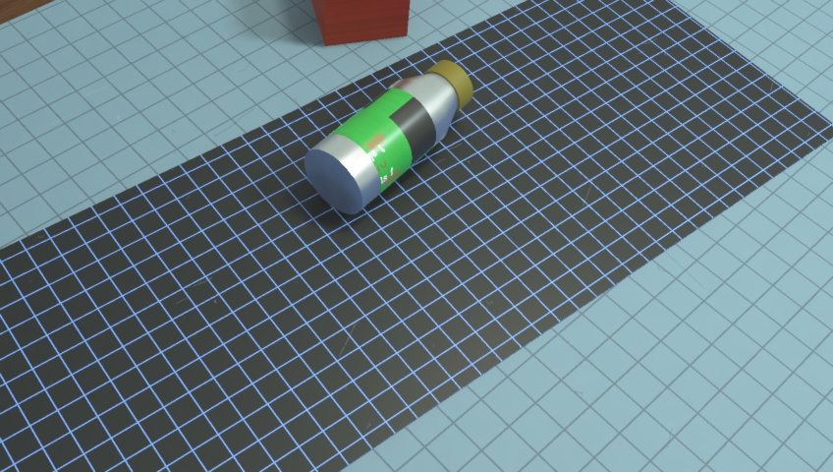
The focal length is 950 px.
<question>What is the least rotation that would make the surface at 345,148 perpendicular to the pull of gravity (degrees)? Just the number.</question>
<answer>3</answer>
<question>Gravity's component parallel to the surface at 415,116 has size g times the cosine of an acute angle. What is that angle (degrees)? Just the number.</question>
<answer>58</answer>
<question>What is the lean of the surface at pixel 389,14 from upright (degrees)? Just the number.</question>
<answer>0</answer>
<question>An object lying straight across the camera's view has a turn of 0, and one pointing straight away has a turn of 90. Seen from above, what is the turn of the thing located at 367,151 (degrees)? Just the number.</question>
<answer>51</answer>
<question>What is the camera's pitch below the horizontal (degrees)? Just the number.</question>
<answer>53</answer>
